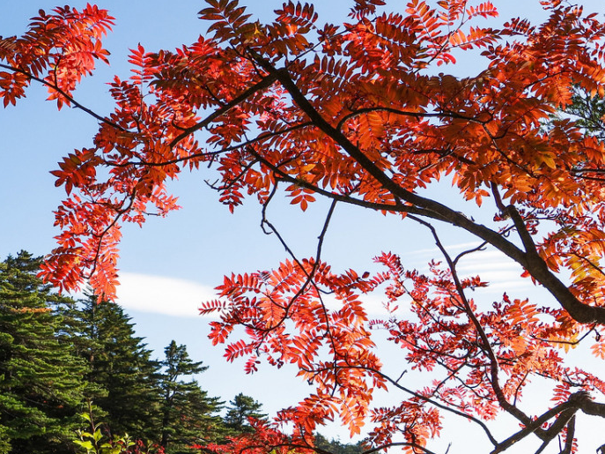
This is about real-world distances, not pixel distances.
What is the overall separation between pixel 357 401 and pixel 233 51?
152cm

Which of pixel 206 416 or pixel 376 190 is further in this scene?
pixel 206 416

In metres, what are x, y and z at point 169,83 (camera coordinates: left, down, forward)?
(0.35, -0.36, 2.22)

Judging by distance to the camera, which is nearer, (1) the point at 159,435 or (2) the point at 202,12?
(2) the point at 202,12

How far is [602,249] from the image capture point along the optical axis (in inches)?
118

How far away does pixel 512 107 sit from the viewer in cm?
240

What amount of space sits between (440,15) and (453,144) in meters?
0.48

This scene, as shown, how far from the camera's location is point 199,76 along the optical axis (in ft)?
7.49

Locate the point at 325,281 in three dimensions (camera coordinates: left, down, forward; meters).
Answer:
(-0.07, 0.20, 3.15)

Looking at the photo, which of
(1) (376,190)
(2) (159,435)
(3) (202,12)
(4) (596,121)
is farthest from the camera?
(2) (159,435)

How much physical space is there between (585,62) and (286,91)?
1.03m

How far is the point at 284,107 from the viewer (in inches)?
99.5

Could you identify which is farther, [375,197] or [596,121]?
[596,121]

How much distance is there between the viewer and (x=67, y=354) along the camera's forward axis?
76.3 ft

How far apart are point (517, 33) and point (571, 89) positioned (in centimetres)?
24

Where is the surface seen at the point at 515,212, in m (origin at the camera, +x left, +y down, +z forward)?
(-0.54, -0.03, 2.43)

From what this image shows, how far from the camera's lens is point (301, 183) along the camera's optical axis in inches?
91.4

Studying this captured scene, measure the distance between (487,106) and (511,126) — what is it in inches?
3.3

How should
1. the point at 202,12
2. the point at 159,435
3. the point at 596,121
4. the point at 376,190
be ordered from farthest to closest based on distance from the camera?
the point at 159,435
the point at 596,121
the point at 376,190
the point at 202,12

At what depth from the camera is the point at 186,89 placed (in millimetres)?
2288

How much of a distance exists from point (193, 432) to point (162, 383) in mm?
2014

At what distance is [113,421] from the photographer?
82.8 feet

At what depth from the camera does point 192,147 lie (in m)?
2.41
